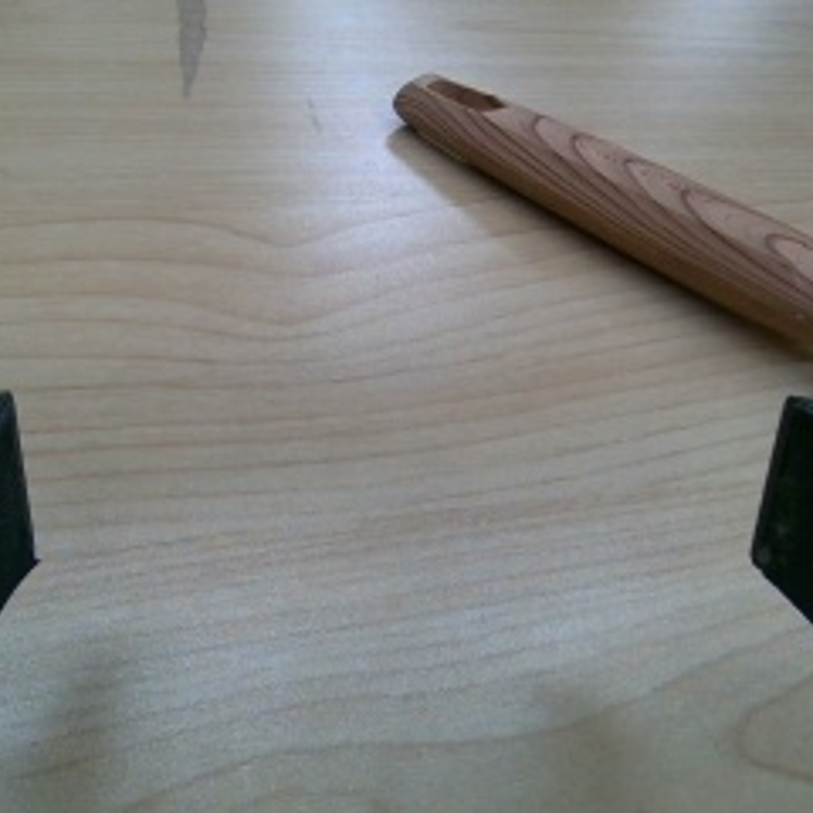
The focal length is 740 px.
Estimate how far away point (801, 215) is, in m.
0.190
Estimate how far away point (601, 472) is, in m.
0.138
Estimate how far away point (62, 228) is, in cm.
17.1
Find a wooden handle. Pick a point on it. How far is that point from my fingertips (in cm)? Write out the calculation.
Where the fingertips would meet: at (380, 419), depth ≈ 11.2 cm
Wooden handle: at (692, 232), depth ≈ 15.7 cm
Ahead = object depth − fingertip depth = 15.7 − 11.2 = 4.5 cm
Right of the fingertips ≈ 7.1 cm
Down from the fingertips ≈ -3.9 cm
Straight-line distance = √(ahead² + right² + down²) = √(4.5² + 7.1² + (-3.9)²) = 9.3 cm
